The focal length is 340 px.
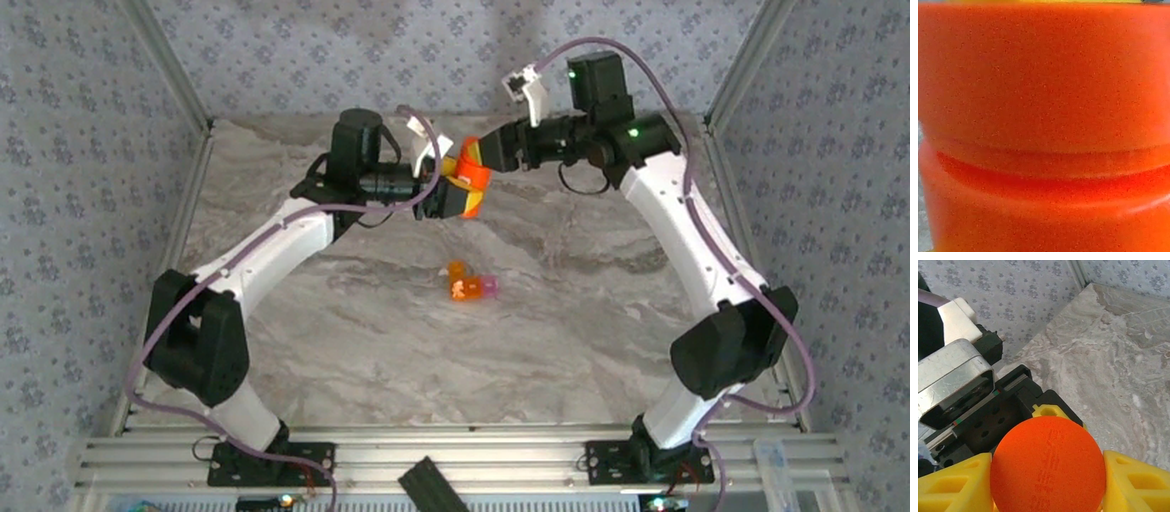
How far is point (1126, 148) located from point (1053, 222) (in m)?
0.01

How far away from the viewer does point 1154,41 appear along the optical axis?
0.04m

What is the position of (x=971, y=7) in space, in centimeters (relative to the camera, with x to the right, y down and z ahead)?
(-0.8, -1.3, 3.9)

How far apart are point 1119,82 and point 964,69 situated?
0.02 meters

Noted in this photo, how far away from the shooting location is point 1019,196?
0.04 meters

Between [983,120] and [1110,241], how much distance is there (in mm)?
23

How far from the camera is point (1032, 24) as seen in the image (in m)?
0.04

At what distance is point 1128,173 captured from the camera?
4.5 cm

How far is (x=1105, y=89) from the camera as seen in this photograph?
3.9cm

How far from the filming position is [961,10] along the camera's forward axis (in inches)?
1.57

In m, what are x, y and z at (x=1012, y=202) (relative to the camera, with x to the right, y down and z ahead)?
(-0.004, 0.010, 0.044)

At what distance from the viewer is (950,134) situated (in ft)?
0.15

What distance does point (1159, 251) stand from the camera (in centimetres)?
4.7

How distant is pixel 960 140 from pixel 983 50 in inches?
0.53

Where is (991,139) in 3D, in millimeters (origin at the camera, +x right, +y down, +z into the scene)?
(-7, 2, 44)

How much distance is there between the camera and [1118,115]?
1.60 inches
